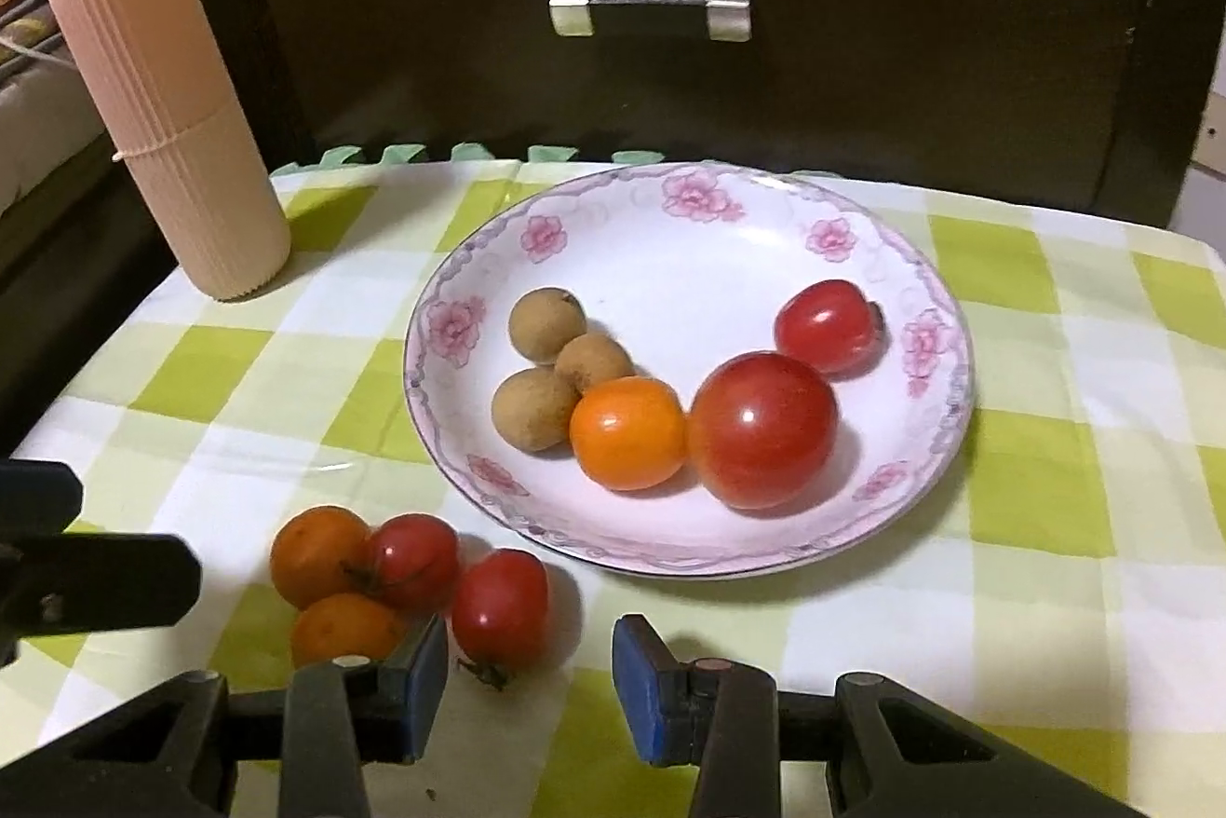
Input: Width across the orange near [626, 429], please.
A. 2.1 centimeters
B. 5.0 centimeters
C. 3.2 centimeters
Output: C
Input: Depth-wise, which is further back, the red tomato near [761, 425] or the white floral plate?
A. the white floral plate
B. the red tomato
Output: A
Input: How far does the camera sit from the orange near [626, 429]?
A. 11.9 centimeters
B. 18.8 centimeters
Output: B
